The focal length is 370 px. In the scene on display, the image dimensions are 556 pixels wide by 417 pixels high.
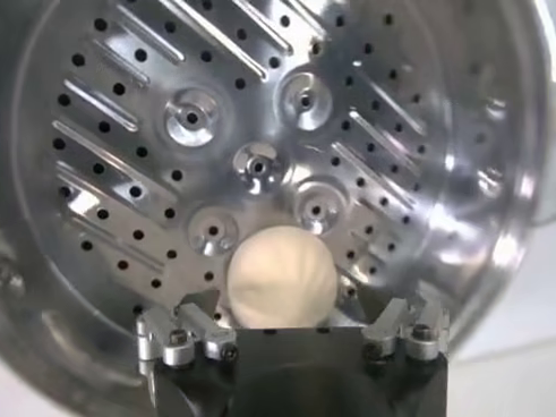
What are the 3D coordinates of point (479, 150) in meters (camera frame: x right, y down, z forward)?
(0.132, -0.038, 0.243)

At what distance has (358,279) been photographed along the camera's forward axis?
285 millimetres

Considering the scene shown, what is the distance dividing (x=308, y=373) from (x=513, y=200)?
0.524 ft

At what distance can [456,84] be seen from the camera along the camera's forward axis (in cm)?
24.4

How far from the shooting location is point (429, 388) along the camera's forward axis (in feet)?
0.435

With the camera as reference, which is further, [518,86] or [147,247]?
[147,247]

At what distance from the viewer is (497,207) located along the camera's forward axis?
224mm

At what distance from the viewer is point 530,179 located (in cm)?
20.3

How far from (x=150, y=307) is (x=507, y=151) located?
24.5cm

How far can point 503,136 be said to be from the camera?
21.9 centimetres

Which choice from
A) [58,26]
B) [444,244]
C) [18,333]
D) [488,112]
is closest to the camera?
[18,333]

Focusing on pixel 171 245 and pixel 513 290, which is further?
pixel 513 290

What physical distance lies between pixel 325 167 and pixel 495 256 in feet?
0.386

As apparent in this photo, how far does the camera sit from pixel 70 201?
0.733 ft

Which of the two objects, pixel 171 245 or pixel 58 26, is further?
pixel 171 245

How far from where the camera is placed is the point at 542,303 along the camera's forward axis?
55.7 centimetres

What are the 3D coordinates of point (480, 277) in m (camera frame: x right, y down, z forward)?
(0.123, 0.041, 0.223)

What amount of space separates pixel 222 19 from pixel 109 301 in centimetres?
18.7

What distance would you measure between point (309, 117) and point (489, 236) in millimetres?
134

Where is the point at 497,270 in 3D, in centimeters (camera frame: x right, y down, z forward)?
(12.9, 3.6, 21.7)

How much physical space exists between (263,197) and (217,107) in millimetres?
65

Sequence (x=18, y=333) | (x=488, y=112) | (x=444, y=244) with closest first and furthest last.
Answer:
1. (x=18, y=333)
2. (x=488, y=112)
3. (x=444, y=244)

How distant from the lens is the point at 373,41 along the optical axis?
242 millimetres
